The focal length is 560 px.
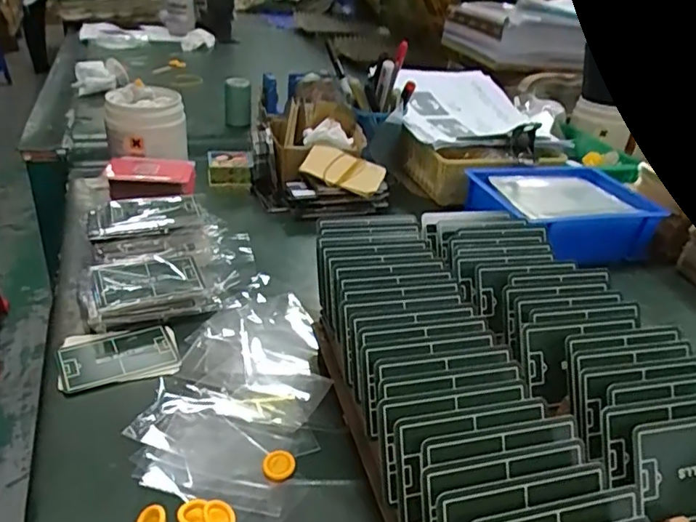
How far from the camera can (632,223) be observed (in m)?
0.626

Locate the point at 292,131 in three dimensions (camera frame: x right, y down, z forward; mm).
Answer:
(-75, -174, 759)

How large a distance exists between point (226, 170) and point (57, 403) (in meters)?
0.399

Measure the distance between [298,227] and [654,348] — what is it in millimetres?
412

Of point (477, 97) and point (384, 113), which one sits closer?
point (384, 113)

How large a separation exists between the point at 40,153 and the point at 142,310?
42.7 cm

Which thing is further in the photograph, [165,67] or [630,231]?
[165,67]

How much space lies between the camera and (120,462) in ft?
1.186

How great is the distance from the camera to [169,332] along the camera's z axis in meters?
0.481

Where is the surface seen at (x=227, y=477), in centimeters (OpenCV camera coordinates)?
(-7.6, 13.6, 35.5)

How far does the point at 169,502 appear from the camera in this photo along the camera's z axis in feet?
1.104

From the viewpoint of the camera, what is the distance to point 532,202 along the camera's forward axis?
69.0 cm

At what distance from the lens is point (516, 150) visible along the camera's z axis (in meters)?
0.727

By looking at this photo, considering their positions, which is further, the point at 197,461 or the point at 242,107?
the point at 242,107

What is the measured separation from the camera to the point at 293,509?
34.6 centimetres

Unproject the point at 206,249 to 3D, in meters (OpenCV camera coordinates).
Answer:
(-0.141, -0.011, 0.564)

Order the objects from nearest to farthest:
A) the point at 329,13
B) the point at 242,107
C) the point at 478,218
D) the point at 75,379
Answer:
the point at 75,379 < the point at 478,218 < the point at 242,107 < the point at 329,13

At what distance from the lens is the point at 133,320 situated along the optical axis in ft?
1.541

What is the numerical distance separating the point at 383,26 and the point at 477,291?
131.1cm

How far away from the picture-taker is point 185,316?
488 millimetres

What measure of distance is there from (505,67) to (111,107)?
2.129 feet

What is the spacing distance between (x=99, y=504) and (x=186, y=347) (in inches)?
5.71

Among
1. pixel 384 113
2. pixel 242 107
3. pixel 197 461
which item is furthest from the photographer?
pixel 242 107
